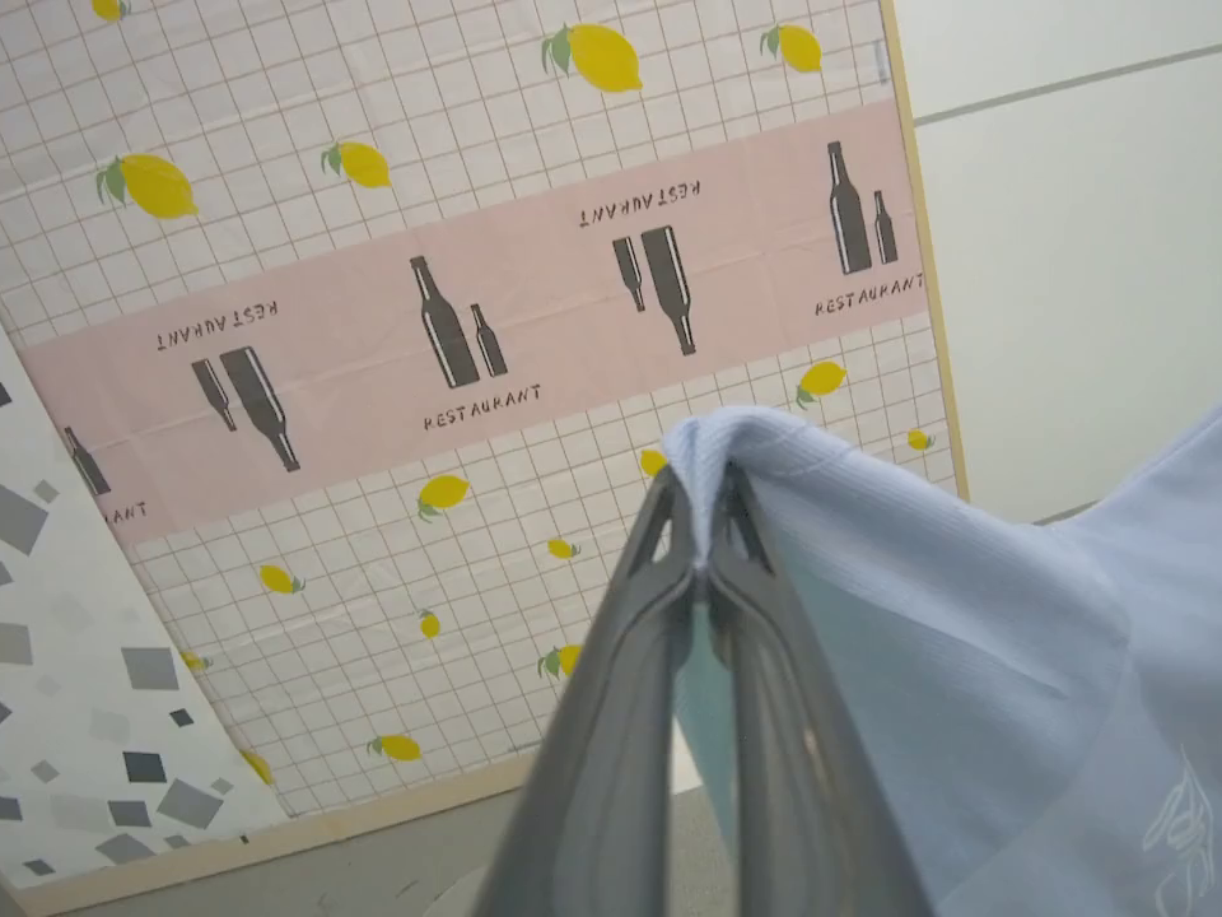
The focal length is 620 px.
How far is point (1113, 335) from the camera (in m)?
1.176
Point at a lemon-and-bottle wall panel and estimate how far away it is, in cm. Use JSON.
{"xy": [372, 383], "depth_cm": 84.9}
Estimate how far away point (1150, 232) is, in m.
1.136
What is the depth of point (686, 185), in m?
0.836
